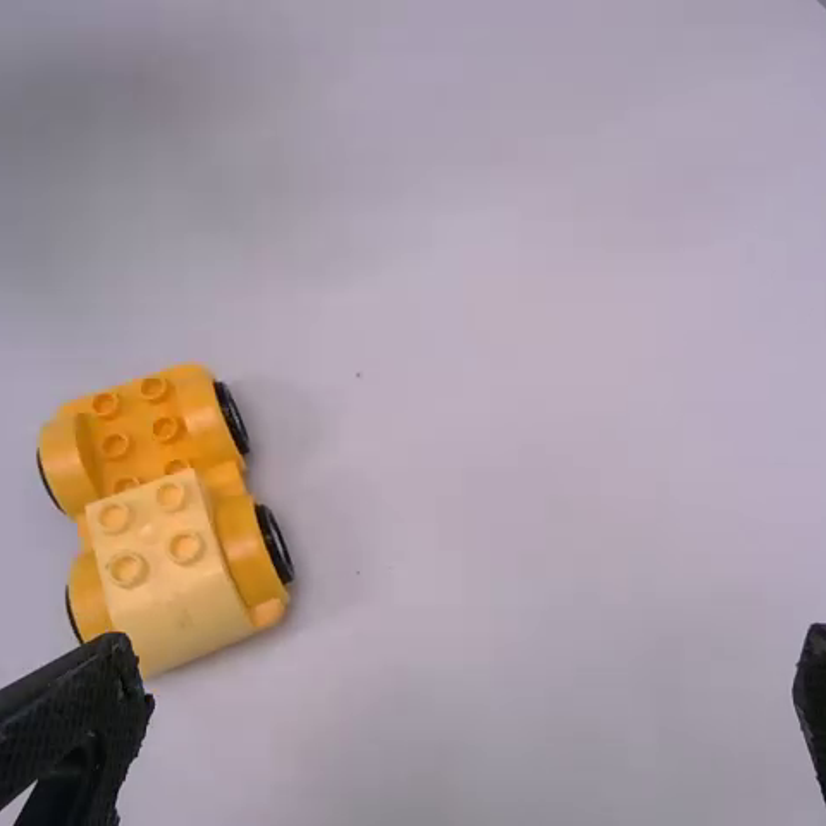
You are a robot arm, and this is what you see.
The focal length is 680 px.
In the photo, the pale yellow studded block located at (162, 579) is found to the left of the gripper.
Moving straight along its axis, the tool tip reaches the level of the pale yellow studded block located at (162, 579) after eight centimetres.
